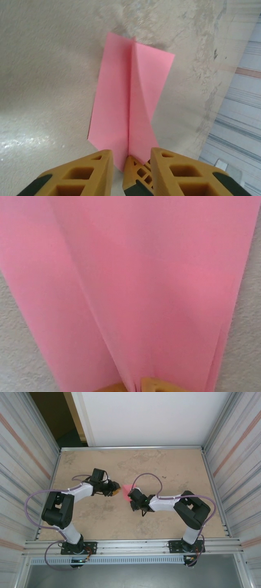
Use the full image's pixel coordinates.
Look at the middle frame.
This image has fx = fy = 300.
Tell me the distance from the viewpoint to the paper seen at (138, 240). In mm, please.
100 millimetres.
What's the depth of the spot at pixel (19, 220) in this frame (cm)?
10.5 centimetres.
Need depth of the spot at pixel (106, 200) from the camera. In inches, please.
4.0 inches.
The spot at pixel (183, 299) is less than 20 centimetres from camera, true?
Yes.
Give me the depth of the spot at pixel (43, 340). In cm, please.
10.1 centimetres.
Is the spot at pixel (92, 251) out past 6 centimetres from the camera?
Yes.
